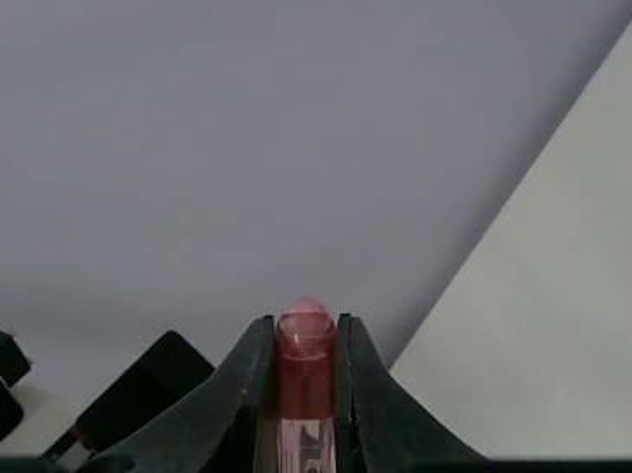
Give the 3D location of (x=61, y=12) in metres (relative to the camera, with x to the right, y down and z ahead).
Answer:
(-0.219, -0.192, 0.594)

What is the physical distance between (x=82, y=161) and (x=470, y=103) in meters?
0.39

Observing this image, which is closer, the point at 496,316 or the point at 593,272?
the point at 593,272

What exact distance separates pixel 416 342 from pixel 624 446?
1.038ft

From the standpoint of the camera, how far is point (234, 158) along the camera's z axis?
69.0cm

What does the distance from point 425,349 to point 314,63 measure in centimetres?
32.5

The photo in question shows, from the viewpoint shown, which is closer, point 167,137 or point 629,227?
point 629,227

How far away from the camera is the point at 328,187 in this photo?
2.366ft

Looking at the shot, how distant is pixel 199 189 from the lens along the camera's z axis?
2.288ft

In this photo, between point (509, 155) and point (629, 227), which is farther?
point (509, 155)

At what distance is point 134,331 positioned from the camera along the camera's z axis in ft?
2.44

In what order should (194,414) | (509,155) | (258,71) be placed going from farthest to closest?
(509,155) → (258,71) → (194,414)

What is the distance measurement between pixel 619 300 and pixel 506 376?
0.423 feet

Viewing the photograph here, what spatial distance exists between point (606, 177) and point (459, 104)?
17.1 cm

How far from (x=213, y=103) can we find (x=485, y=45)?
27.5 cm

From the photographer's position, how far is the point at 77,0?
1.943ft

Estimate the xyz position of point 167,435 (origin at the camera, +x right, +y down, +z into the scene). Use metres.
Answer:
(-0.018, 0.024, 0.084)

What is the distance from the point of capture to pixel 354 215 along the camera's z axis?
2.424 ft

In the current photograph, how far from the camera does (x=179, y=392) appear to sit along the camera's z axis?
1.005 ft

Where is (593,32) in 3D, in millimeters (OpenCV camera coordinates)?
(282, -208, 688)

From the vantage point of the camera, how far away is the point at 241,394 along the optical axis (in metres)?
0.10

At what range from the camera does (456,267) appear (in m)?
0.78

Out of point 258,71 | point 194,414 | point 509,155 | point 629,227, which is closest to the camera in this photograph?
point 194,414
